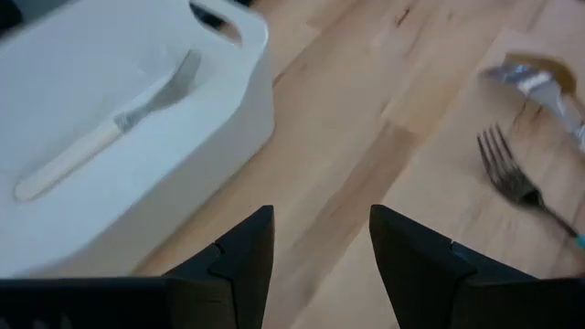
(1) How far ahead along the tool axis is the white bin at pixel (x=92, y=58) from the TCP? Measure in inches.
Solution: 5.3 inches
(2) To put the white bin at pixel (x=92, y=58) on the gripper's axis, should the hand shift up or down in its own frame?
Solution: up
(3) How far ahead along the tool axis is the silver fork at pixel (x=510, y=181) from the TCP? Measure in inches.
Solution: 3.1 inches
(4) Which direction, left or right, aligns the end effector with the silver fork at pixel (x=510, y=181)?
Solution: right
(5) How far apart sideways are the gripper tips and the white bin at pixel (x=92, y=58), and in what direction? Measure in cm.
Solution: left: 16.0 centimeters
